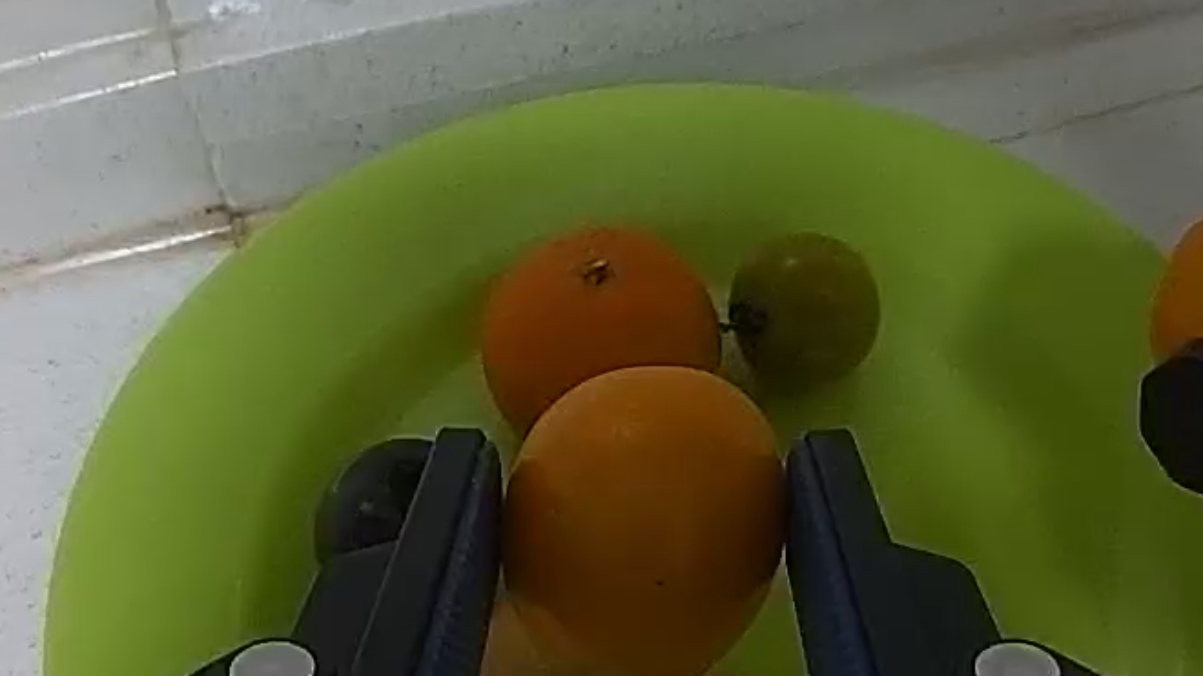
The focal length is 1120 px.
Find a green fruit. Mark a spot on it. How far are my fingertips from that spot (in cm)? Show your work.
Where the fingertips would meet: at (639, 467), depth ≈ 13.1 cm
Green fruit: at (801, 308), depth ≈ 19.5 cm
Ahead = object depth - fingertip depth = 19.5 - 13.1 = 6.4 cm
Right of the fingertips ≈ 2.8 cm
Down from the fingertips ≈ -1.1 cm
Straight-line distance = √(ahead² + right² + down²) = √(6.4² + 2.8² + (-1.1)²) = 7.1 cm
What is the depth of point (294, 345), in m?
0.195
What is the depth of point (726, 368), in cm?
20.5
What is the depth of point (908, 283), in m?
0.217
